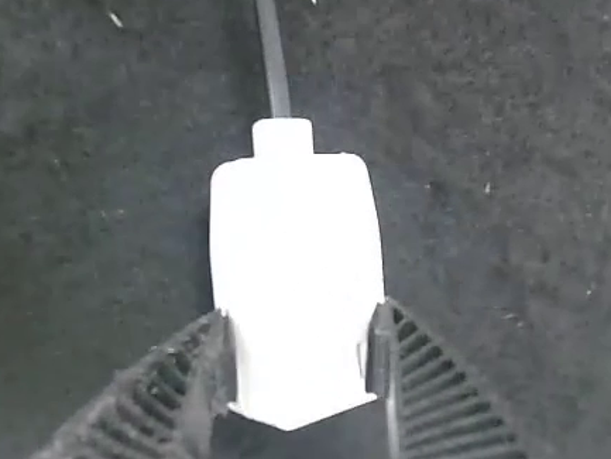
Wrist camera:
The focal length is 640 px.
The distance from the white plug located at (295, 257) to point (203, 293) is 1 inch.
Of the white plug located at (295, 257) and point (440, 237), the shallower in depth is the white plug located at (295, 257).
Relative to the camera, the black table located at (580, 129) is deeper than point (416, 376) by 2 inches.
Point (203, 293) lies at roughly 5 inches from the camera.
